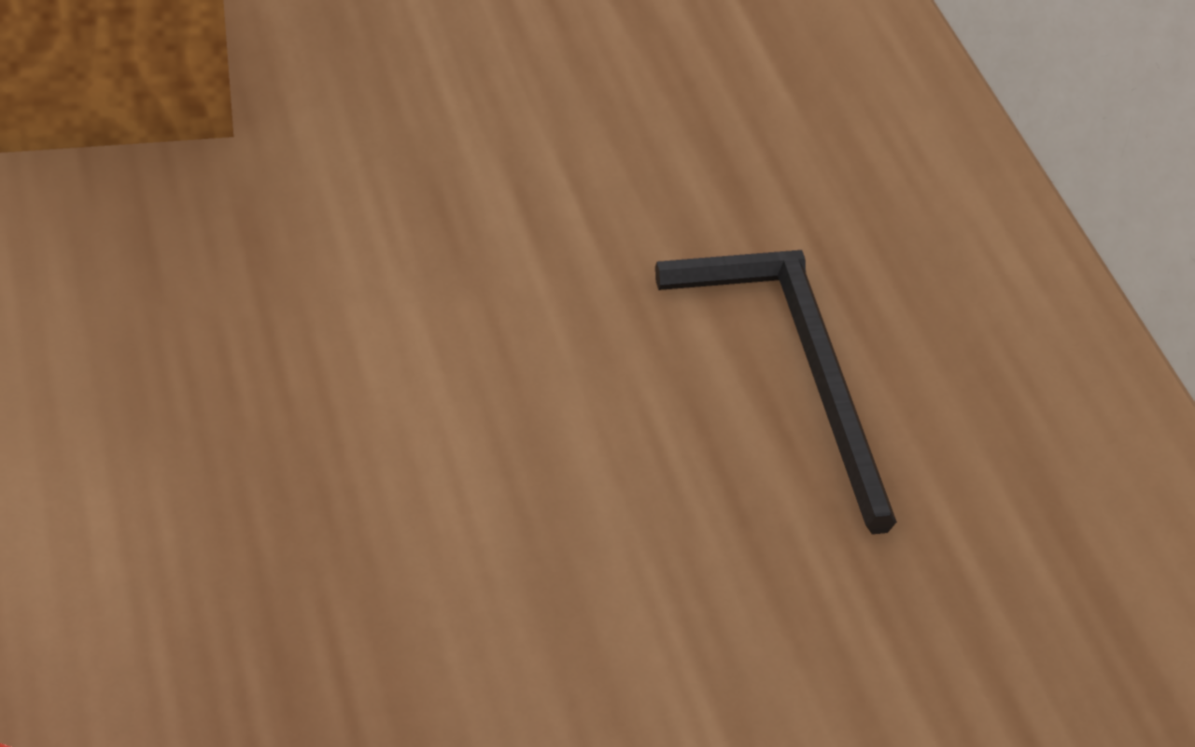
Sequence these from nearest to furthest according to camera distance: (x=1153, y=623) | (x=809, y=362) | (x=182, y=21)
1. (x=1153, y=623)
2. (x=809, y=362)
3. (x=182, y=21)

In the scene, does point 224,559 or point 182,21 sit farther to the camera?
point 182,21

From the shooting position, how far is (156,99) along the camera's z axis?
45.0cm

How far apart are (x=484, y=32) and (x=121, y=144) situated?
0.072 m

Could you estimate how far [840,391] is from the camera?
403mm

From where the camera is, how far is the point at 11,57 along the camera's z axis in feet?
1.444

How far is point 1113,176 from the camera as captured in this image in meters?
0.768

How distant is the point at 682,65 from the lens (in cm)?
47.8

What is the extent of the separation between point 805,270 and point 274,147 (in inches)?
3.78

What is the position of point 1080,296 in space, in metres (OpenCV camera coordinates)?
(0.079, -0.013, 0.429)

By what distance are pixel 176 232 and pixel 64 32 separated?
0.127 feet

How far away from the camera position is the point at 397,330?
1.372ft

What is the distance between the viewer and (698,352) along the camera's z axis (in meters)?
0.416

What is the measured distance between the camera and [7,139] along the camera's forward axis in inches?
17.73

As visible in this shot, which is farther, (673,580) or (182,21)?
(182,21)

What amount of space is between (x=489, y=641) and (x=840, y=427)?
6.7 cm

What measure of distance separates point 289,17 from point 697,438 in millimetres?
136

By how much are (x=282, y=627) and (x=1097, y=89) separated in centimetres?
46.1

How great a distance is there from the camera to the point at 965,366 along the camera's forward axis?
16.34 inches

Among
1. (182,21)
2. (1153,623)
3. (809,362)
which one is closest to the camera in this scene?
(1153,623)

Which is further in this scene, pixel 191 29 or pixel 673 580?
pixel 191 29

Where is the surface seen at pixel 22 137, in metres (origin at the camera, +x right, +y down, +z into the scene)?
(-0.098, -0.040, 0.451)

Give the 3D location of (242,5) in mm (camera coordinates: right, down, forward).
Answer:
(-66, -68, 490)
